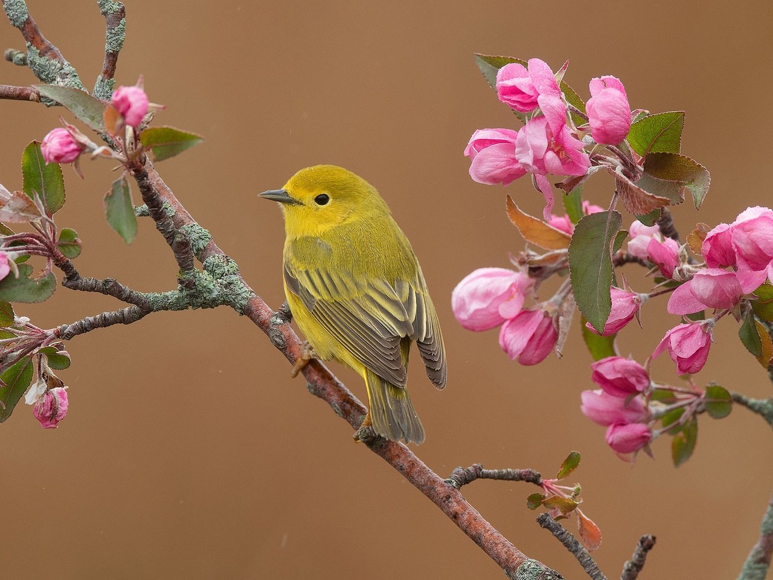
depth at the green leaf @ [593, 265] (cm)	39.4
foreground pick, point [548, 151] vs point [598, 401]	point [548, 151]
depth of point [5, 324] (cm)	42.4
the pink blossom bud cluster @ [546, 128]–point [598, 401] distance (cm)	12.3
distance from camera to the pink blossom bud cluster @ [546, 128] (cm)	38.6
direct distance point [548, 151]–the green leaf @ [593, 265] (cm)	4.2
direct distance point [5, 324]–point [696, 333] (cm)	24.5
